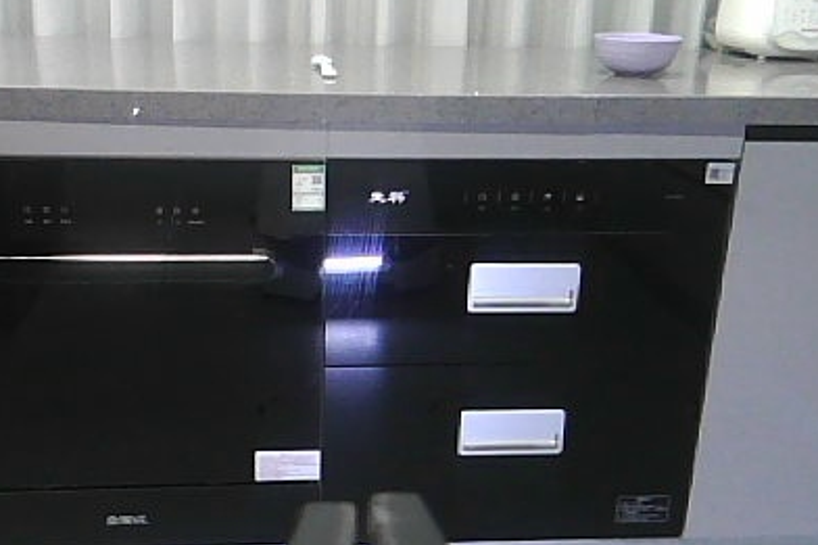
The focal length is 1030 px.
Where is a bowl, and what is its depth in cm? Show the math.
Location: (631, 53)
Endpoints: (597, 53), (675, 53)
Apparent span = 675 - 597 = 78 px
True span: about 11.2 cm
Depth = focal length * true span / apparent span = 1030 * 11.2 / 78 = 147.9 cm
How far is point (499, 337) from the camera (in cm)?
152.4
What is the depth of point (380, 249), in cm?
145.6
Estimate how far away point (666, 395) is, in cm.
158.4
